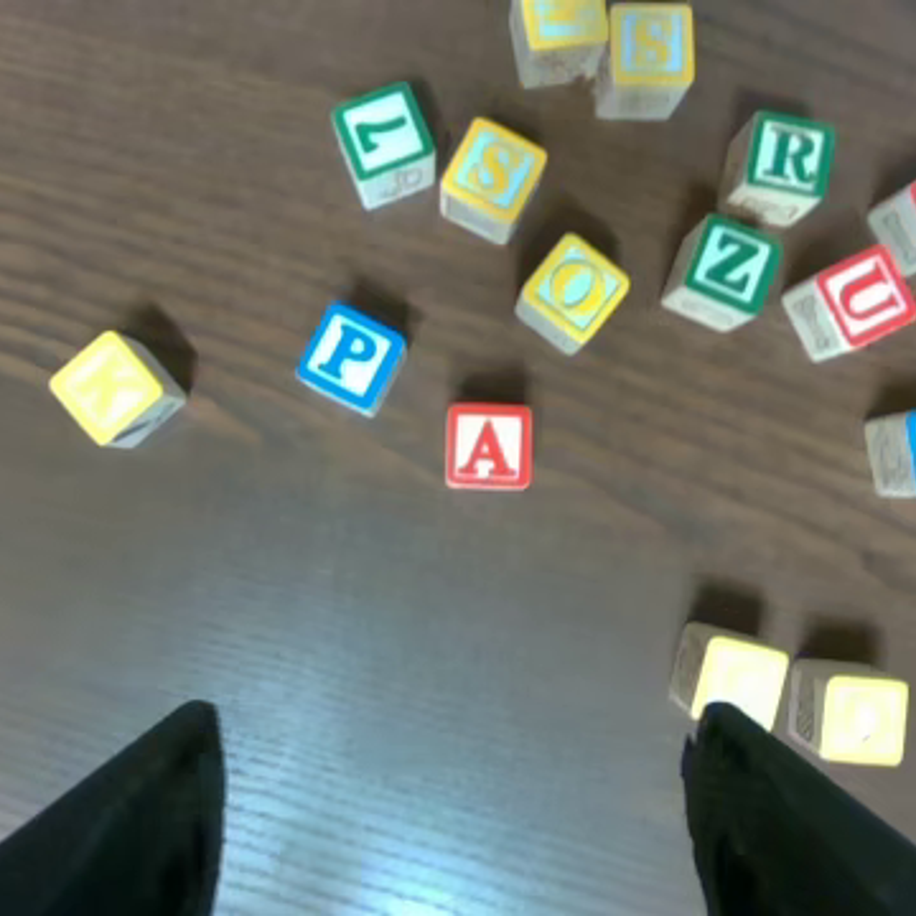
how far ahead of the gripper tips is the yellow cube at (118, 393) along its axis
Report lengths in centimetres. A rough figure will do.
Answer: ~20 centimetres.
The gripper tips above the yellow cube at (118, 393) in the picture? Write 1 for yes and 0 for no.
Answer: 0.
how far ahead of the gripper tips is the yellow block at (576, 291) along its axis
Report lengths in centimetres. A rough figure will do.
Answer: ~22 centimetres.
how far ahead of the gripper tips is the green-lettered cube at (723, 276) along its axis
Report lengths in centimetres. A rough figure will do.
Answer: ~22 centimetres.
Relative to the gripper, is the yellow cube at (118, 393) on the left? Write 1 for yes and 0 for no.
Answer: 1
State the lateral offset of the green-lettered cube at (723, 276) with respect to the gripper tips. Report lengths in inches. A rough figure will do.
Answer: Right: 4 inches.
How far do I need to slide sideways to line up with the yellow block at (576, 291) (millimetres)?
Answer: Right: 45 millimetres.
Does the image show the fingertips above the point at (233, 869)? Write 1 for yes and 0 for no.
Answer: 1.
